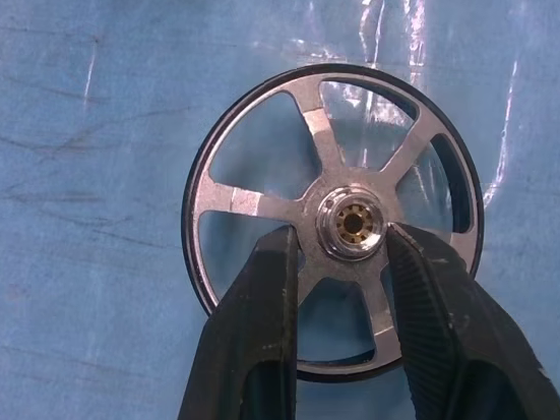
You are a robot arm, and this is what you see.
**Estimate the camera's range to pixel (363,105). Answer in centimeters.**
14.6

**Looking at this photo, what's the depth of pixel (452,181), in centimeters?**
11.5

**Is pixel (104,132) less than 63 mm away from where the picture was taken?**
No.

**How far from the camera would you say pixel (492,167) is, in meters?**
0.136

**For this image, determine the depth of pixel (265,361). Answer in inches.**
2.4

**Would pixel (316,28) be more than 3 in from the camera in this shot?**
Yes.

